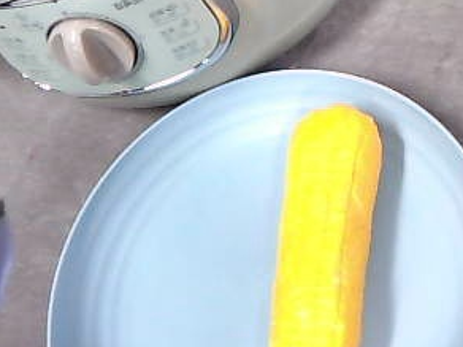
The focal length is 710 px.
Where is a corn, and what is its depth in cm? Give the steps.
Location: (327, 260)
Opposite edges: (277, 256), (367, 267)
Span in pixels = √((367 − 277)² + (267 − 256)²) = 91 px
Physical span ≈ 3.6 cm
Depth = focal length × physical span ÷ span in pixels = 710 × 3.6 ÷ 91 = 28.1 cm
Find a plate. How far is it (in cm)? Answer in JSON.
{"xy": [140, 289], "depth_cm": 33.8}
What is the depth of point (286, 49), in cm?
37.0
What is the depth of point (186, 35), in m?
0.32
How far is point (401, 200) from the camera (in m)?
0.32
